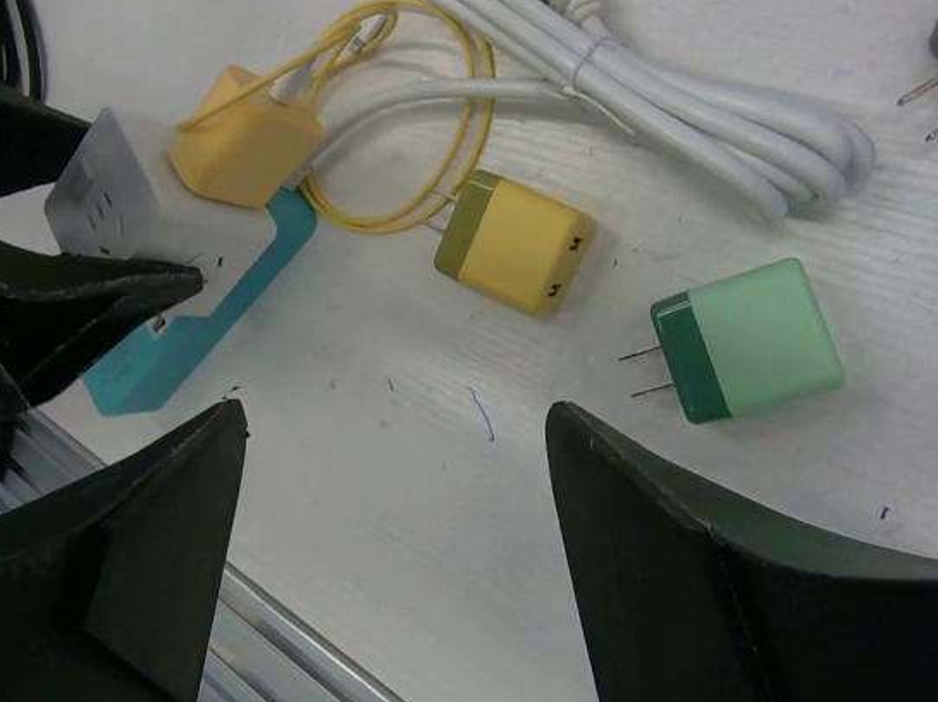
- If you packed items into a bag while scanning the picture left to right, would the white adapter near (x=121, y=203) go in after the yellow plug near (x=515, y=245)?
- No.
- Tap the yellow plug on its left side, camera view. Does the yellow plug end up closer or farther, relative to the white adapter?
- Farther.
